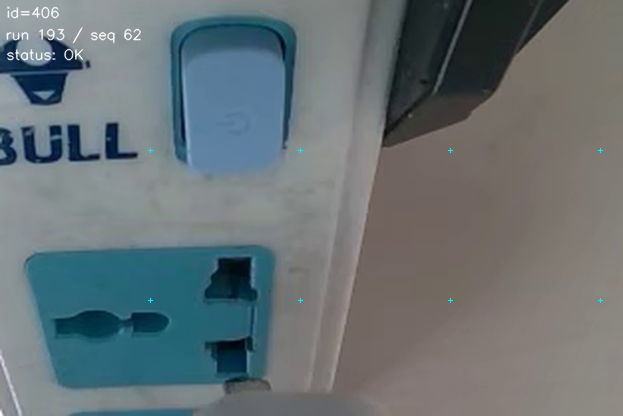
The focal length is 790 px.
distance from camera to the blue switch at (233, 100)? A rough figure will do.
Approximately 8 centimeters.
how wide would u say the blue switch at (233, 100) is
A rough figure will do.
Approximately 1 centimeter.
